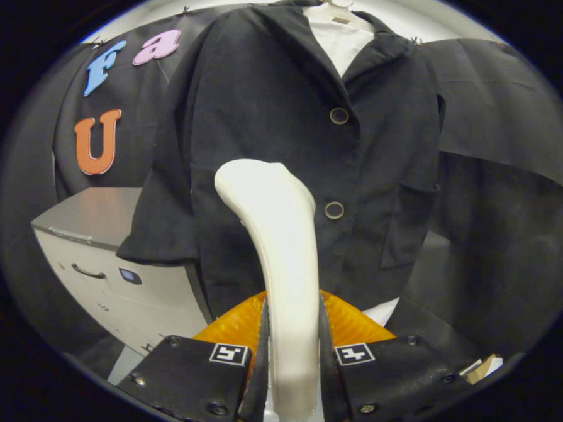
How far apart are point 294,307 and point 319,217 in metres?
0.147

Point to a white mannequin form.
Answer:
(340, 43)

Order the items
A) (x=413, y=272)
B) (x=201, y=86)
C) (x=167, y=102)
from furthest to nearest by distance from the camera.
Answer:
1. (x=413, y=272)
2. (x=167, y=102)
3. (x=201, y=86)

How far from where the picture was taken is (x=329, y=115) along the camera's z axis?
20.2 cm

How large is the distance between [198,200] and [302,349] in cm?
18.8

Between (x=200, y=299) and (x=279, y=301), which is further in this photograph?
(x=200, y=299)

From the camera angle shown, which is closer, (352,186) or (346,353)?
(346,353)

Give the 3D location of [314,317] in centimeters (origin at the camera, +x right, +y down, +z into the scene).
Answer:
(1.8, 7.2, 10.3)

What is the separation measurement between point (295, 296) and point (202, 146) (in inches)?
7.45

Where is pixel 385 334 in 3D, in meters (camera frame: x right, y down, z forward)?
(0.050, 0.071, 0.072)

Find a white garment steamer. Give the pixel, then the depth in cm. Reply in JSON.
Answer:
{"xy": [278, 234], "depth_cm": 12.1}

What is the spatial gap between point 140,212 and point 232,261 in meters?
0.158

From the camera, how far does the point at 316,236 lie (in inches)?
9.41

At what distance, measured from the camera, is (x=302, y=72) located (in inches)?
7.02

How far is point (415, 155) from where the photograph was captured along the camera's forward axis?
0.754 ft

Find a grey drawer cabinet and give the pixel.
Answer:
[109, 266]

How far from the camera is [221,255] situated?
22.2 centimetres

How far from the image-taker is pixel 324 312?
0.345ft

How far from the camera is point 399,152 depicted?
0.226 metres

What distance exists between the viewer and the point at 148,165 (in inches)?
23.07

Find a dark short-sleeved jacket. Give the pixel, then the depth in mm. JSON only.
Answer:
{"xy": [278, 96], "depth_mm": 193}
